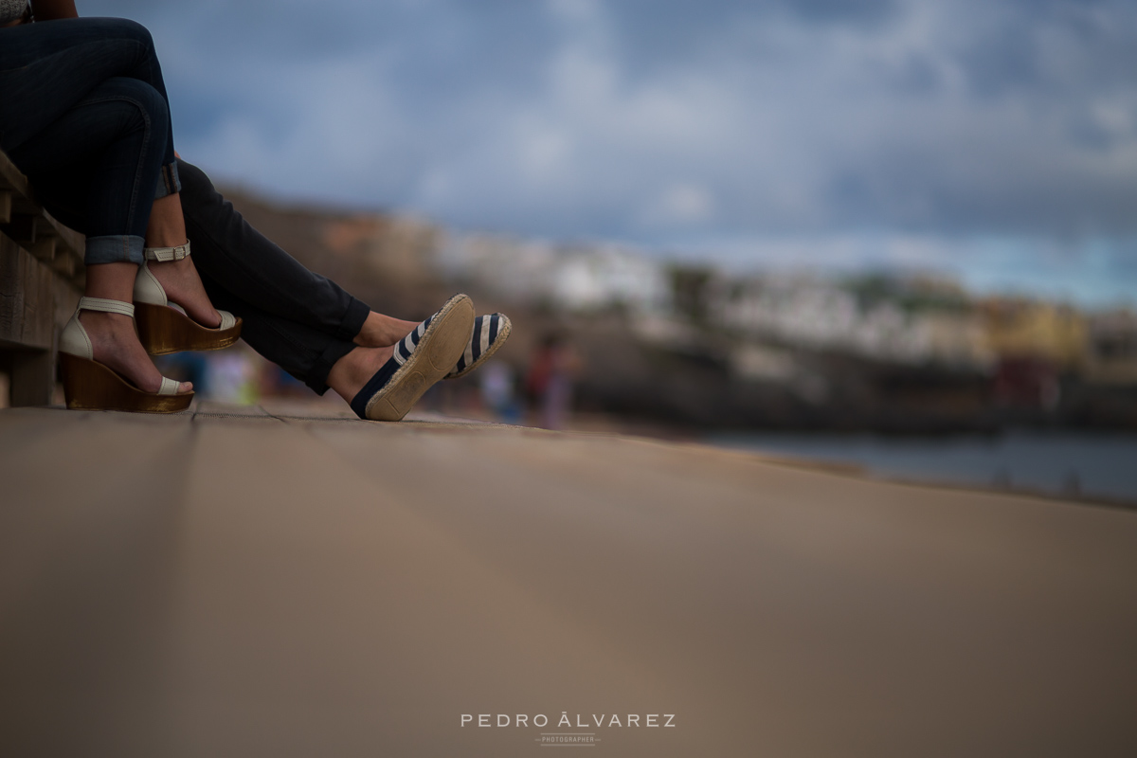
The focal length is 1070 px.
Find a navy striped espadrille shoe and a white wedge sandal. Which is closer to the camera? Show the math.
Navy striped espadrille shoe: pixel (417, 363), depth ≈ 187.0 cm
White wedge sandal: pixel (104, 380), depth ≈ 169.0 cm
Compare the depths: 169.0 < 187.0
Closer: white wedge sandal
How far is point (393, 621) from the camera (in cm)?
100.0
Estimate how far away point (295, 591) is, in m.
1.010
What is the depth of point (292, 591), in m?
1.009
